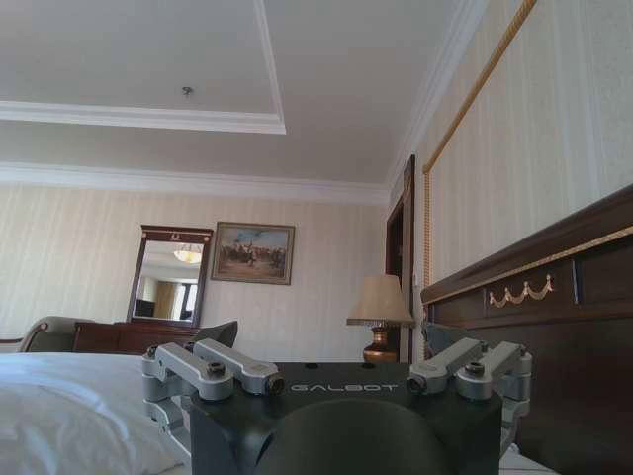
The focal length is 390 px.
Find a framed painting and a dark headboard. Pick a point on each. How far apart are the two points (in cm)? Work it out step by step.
Framed painting: at (251, 253), depth: about 388.1 cm
Dark headboard: at (555, 316), depth: about 87.9 cm
Offset in the image plane: about 115.9 cm
Depth offset = 388.1 - 87.9 = 300.2 cm
Straight-line distance = sqrt(offset in the image plane^2 + depth offset^2) = sqrt(115.9^2 + 300.2^2) = 321.8 cm
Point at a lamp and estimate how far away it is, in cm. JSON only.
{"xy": [381, 312], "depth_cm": 232.9}
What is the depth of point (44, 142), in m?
3.585
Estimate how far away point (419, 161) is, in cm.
265.0
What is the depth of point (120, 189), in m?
4.100
